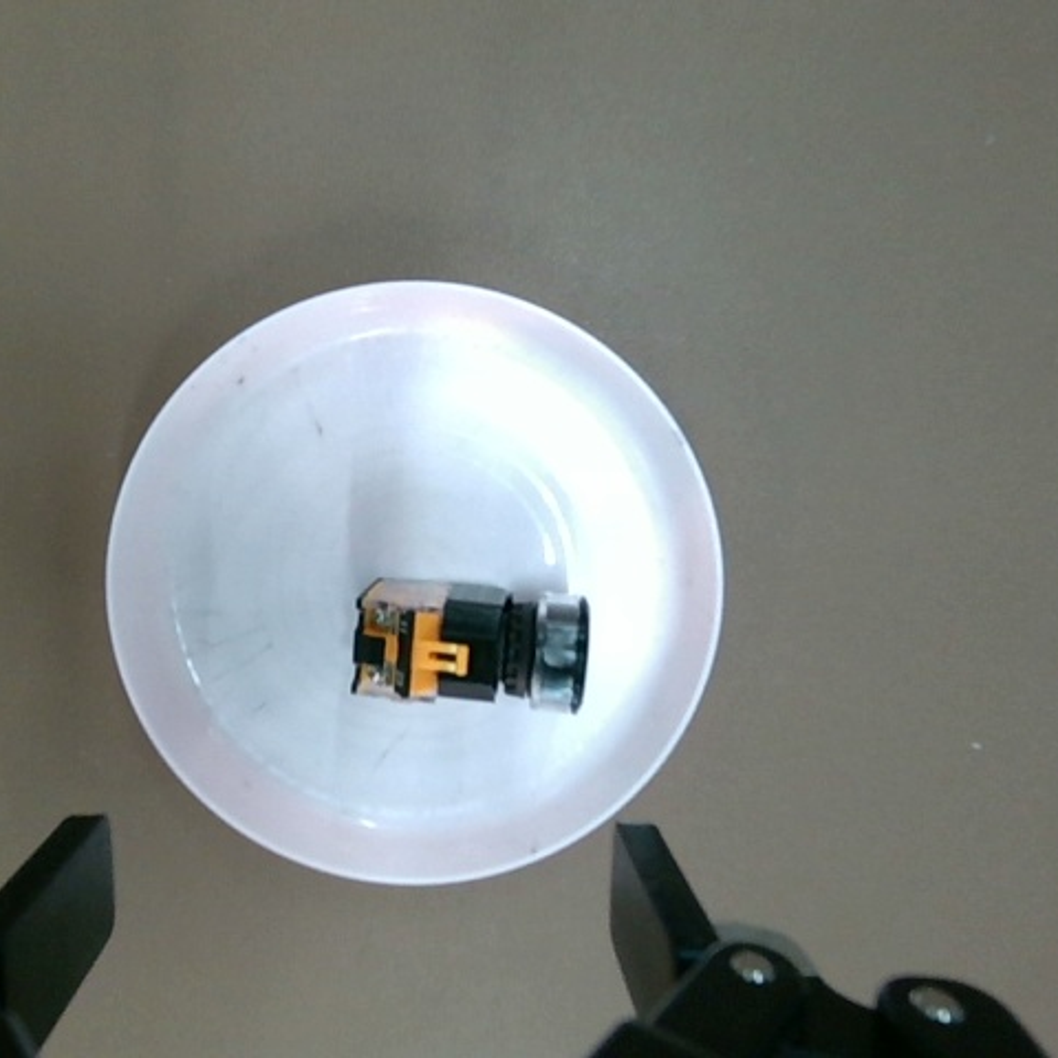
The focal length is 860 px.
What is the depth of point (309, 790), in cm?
27.9
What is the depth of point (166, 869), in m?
0.288
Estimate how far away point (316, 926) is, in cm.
29.1
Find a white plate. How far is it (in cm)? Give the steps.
Pixel: (437, 430)
Endpoints: (109, 583), (721, 583)
Span in the image = 721 - 109 = 612 px
True span ≈ 18.3 cm
Distance = focal length · true span / span in the image = 860 · 18.3 / 612 = 25.7 cm
